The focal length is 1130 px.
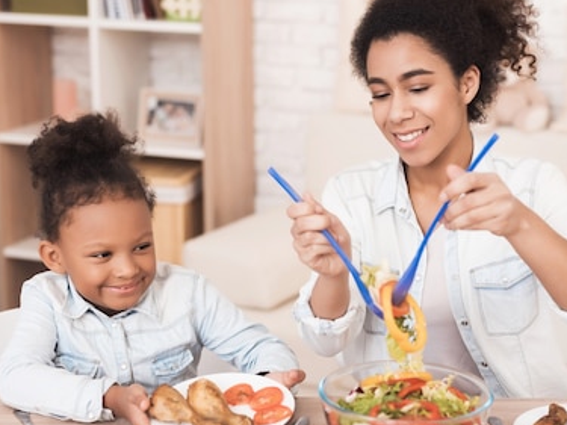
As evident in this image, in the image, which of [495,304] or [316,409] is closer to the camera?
[316,409]

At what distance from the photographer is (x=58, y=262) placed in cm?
177

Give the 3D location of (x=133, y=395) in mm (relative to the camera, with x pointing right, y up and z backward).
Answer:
(-193, -237, -1462)

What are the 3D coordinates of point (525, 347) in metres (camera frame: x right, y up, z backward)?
(0.42, -0.23, -1.92)

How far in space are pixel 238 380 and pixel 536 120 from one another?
6.50 feet

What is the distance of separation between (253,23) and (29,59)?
796 mm

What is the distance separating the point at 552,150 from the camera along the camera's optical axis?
10.6 feet

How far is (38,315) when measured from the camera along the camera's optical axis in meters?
1.70

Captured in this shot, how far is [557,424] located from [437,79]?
2.08 ft

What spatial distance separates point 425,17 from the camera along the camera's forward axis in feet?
5.99

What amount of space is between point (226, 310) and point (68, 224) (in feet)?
0.94

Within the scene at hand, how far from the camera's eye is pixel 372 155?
343cm

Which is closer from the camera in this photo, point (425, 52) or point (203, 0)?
point (425, 52)

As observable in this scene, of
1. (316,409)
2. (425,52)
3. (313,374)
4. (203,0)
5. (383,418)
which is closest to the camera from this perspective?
(383,418)

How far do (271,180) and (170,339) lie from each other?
2.10 m

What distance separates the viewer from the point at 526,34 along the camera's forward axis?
1.99 meters

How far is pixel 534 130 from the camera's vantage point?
332cm

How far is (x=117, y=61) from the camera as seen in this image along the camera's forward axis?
3725mm

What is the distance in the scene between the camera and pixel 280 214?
353 centimetres

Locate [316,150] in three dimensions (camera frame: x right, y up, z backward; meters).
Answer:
(0.10, 0.19, -3.53)

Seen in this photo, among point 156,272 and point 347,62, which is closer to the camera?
point 156,272

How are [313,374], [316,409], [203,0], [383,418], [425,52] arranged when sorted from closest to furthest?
1. [383,418]
2. [316,409]
3. [425,52]
4. [313,374]
5. [203,0]

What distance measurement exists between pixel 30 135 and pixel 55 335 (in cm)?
213
